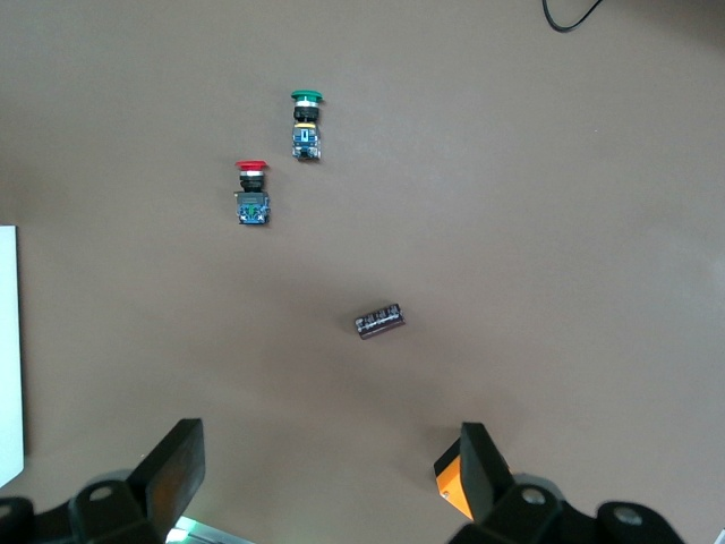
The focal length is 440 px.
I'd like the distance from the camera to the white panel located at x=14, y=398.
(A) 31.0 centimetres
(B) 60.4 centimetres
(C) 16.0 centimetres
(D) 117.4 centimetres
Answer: (B)
